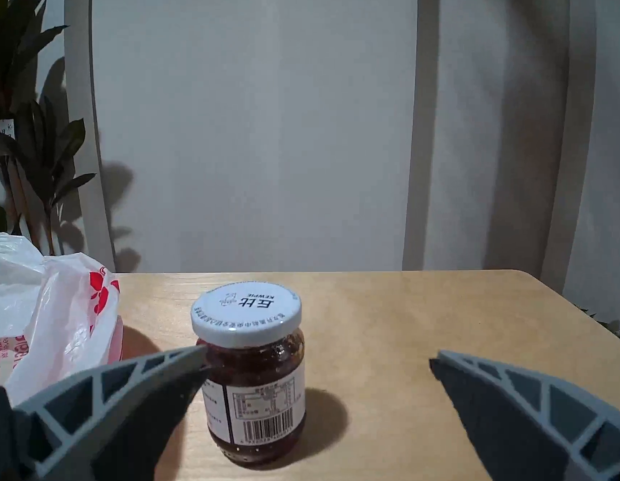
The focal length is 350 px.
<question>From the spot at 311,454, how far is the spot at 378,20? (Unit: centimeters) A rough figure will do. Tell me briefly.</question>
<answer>The distance separating the spot at 311,454 and the spot at 378,20 is roughly 136cm.</answer>
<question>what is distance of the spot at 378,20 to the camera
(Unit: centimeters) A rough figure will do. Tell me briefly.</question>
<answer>The z-distance from the camera to the spot at 378,20 is 119cm.</answer>
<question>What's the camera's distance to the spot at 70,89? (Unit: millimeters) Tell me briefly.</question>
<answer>From where the picture was taken, the spot at 70,89 is about 1236mm away.</answer>
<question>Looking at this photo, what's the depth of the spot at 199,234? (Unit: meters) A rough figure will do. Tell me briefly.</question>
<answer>The distance between the lens and the spot at 199,234 is 1.58m.</answer>
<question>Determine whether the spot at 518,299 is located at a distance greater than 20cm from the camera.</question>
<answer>Yes.</answer>
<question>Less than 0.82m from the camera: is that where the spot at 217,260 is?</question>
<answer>No.</answer>
